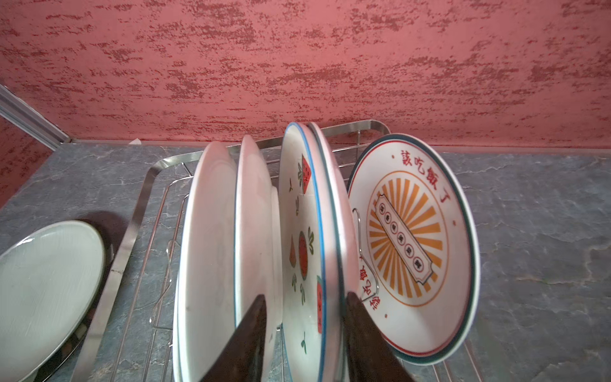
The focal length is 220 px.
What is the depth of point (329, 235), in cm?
9.9
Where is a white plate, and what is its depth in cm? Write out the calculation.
Pixel: (52, 267)
Opposite edges: (52, 224), (52, 355)
Size in the image = 355 - 224 = 131 px
Real size ≈ 18.4 cm
Depth = focal length × real size / size in the image = 220 × 18.4 / 131 = 30.9 cm
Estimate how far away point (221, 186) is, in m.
0.14
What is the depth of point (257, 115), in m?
0.40
